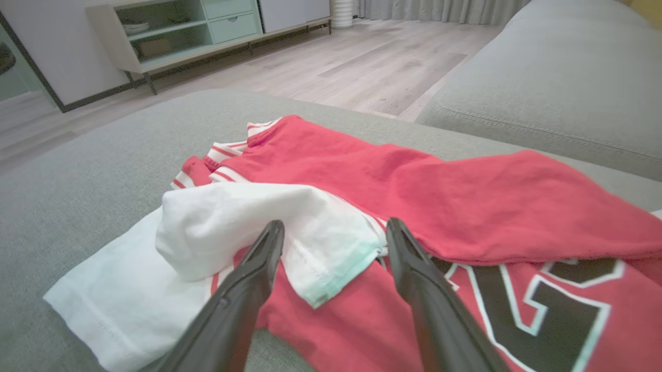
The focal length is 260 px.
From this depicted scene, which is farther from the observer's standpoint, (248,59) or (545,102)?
(248,59)

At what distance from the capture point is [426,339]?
0.068 metres

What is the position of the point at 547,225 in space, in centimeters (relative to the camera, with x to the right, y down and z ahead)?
(11.4, 1.0, 13.2)

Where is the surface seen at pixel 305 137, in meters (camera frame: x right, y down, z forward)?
(-0.024, -0.065, 0.240)

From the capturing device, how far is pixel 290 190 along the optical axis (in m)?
0.142

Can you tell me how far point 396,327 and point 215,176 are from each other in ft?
0.555

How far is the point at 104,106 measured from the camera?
155.5cm

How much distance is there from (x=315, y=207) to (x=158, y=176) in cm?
20.4

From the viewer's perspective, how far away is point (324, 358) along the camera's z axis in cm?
11.7

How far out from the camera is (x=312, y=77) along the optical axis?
5.443 feet

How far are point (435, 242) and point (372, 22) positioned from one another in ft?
12.356

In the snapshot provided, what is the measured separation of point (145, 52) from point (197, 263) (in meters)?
2.106

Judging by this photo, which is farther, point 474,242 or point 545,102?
point 545,102

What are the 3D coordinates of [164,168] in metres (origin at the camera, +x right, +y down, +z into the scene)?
(-0.177, -0.040, 0.267)

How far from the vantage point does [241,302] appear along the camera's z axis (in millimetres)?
73

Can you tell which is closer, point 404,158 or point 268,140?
point 404,158

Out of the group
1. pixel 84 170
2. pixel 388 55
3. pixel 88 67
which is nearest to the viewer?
pixel 84 170

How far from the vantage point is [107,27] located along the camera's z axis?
1372 mm

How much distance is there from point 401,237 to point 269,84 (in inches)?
68.71

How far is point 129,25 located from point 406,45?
198.9 cm

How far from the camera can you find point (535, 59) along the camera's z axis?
0.515 meters

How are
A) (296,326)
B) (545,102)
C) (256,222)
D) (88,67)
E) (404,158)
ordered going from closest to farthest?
(296,326), (256,222), (404,158), (545,102), (88,67)

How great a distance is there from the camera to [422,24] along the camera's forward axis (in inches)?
111.88
